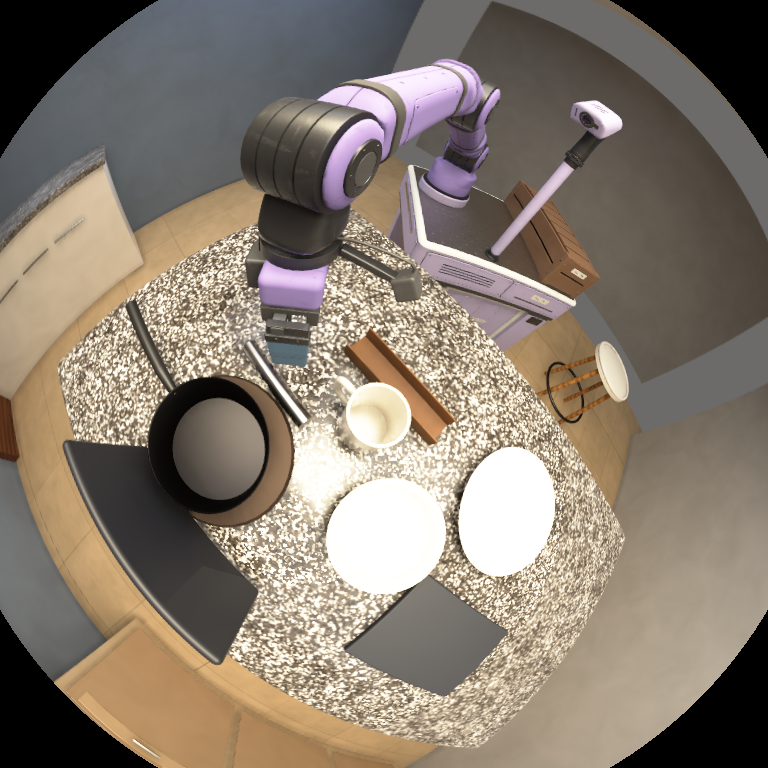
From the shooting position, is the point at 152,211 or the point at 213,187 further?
the point at 213,187

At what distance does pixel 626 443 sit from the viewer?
2.183m

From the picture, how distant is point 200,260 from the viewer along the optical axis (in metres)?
0.437

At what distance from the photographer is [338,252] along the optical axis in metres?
0.199

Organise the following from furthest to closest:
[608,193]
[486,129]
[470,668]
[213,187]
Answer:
1. [486,129]
2. [608,193]
3. [213,187]
4. [470,668]

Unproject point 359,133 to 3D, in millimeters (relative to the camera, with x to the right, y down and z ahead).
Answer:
(-13, -135, 99)

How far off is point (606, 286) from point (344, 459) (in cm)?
403.6

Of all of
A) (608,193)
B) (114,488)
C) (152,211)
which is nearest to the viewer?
(114,488)

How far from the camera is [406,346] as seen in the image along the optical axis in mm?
505

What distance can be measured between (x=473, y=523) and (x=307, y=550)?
0.280 meters

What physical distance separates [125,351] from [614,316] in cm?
451.8

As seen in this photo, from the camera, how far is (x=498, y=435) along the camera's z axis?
501 millimetres

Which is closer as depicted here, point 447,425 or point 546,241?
point 447,425

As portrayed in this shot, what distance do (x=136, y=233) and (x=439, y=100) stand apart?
267.3cm

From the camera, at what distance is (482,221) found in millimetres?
806

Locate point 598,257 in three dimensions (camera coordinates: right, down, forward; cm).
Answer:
(281.0, -165.7, 244.7)

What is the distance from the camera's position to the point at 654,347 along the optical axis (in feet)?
7.858

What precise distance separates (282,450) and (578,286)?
1063 mm

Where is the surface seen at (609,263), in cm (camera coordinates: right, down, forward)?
(293.6, -156.9, 237.0)

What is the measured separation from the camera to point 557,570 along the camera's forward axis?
434 millimetres

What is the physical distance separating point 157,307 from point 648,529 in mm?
3177

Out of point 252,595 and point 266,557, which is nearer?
point 252,595

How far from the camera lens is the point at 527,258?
0.811 metres
